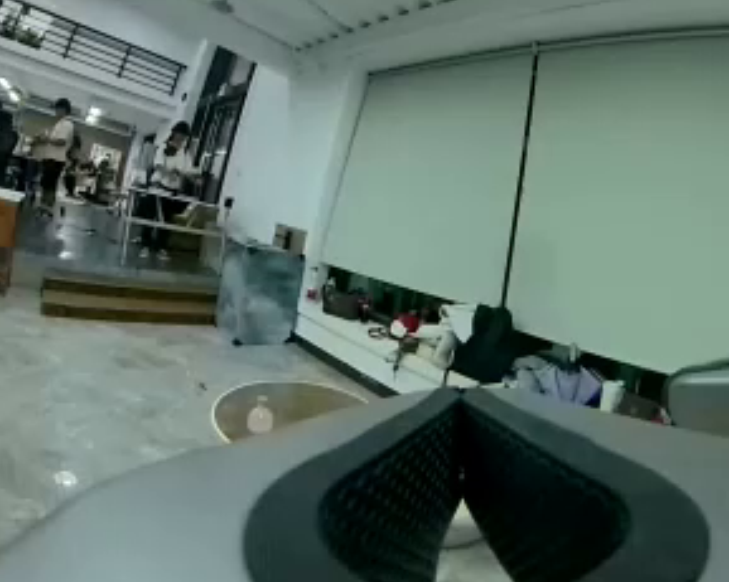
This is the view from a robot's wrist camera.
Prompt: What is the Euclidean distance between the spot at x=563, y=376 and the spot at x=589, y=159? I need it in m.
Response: 1.21 meters

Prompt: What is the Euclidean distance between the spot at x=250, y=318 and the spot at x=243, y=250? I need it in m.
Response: 0.54 meters

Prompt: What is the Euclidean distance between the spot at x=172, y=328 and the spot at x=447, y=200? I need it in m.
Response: 2.40 meters

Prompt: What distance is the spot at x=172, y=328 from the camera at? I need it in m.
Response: 3.12 meters

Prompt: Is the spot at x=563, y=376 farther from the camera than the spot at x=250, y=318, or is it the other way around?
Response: the spot at x=250, y=318

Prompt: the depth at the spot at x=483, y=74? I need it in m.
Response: 2.30 meters

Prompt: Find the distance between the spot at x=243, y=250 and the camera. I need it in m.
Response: 3.10 meters

